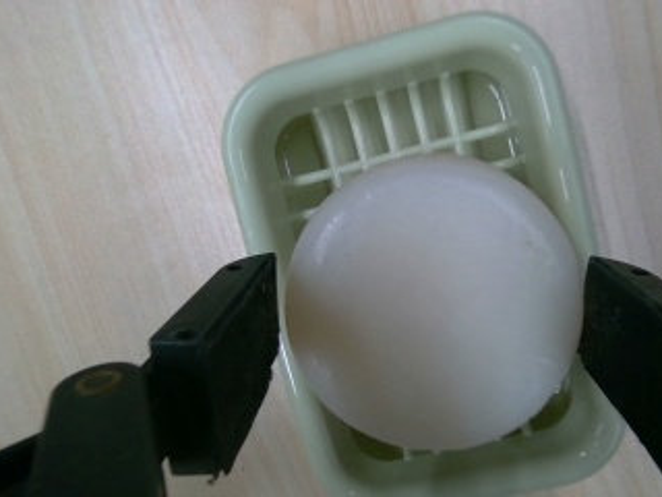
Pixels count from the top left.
Query: If the camera pans left, does the pale green slotted plastic tray at <447, 88> leave the frame later or earlier than whatever is at the centre right now? Format: JSON
Result: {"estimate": "earlier"}
Query: Suppose the image is mirrored so that its top and bottom trade places. Is the round white soap then on the right or left side? Format: JSON
Result: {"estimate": "right"}
